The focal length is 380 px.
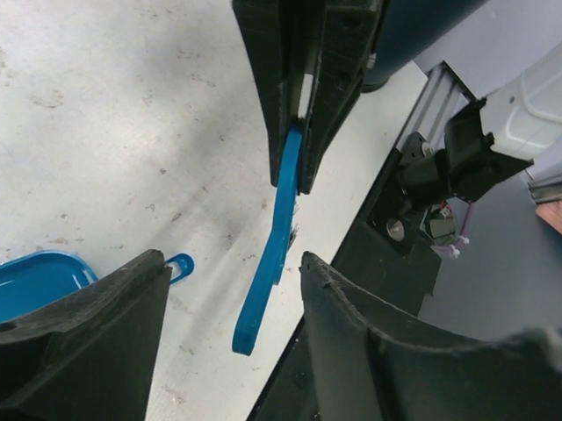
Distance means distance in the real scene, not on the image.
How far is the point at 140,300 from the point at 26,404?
0.053 metres

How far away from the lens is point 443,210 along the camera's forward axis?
561 millimetres

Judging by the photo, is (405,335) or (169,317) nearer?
(405,335)

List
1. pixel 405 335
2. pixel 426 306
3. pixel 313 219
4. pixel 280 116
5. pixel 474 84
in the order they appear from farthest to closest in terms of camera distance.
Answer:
pixel 474 84, pixel 426 306, pixel 313 219, pixel 280 116, pixel 405 335

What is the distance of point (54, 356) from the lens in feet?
0.197

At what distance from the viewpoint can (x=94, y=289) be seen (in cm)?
9.5

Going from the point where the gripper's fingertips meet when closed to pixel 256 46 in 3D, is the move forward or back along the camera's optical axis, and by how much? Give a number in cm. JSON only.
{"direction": "forward", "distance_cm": 3.8}

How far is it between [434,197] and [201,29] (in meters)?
0.345

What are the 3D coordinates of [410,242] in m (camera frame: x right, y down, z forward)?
(0.163, 0.041, 0.501)

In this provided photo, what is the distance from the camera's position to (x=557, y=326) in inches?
25.24

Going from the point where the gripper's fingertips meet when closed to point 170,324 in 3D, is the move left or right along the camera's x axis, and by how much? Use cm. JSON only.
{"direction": "left", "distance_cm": 7.1}

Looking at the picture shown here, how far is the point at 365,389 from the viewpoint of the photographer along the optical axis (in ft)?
0.218

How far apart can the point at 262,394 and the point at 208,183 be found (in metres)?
0.199

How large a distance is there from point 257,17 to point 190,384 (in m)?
0.268

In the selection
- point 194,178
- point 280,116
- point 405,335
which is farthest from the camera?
point 194,178

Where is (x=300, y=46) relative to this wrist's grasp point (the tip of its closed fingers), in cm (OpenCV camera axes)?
(3.0, -10.8, 6.1)

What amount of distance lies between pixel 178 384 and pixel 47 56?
301 mm

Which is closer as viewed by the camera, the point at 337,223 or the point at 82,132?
the point at 82,132

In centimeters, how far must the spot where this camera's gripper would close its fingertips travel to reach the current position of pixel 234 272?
20.9

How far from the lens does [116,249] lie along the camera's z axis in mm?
297

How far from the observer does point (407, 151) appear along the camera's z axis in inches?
21.81

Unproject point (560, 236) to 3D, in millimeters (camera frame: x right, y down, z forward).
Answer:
(516, 48, 750)

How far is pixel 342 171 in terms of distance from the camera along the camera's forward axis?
0.478 m

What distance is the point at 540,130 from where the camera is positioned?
374 millimetres

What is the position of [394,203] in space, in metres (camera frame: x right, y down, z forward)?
(0.145, -0.009, 0.505)

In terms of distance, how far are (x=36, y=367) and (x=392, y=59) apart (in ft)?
1.729

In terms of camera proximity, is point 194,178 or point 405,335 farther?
point 194,178
